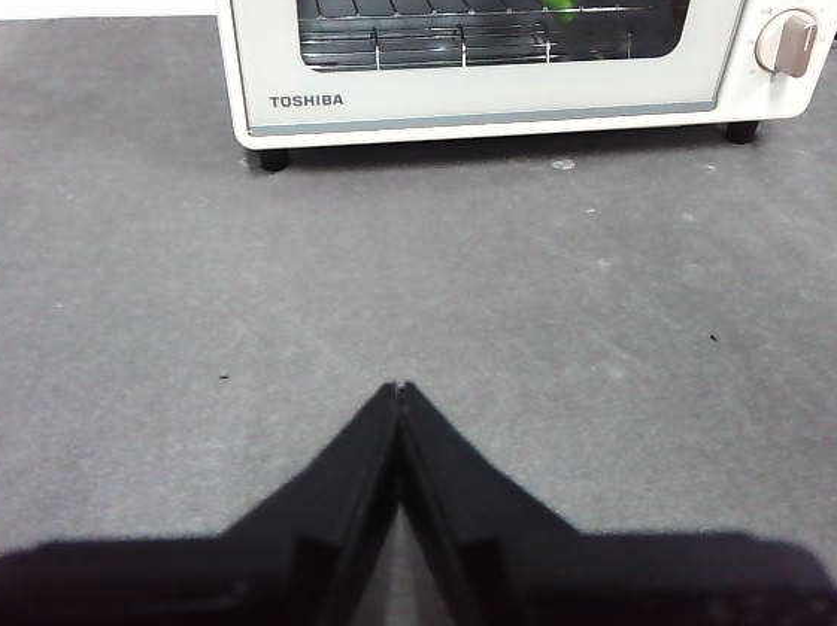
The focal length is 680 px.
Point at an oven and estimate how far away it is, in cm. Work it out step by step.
Pixel: (506, 88)
Edges: (221, 41), (831, 41)
Apparent span = 831 - 221 = 610 px
Actual span ~ 35.5 cm
Depth = focal length * actual span / apparent span = 680 * 35.5 / 610 = 39.6 cm
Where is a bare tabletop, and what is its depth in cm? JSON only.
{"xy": [133, 298], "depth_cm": 32.8}
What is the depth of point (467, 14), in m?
0.377
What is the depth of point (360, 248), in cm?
36.5
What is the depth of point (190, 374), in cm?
28.9
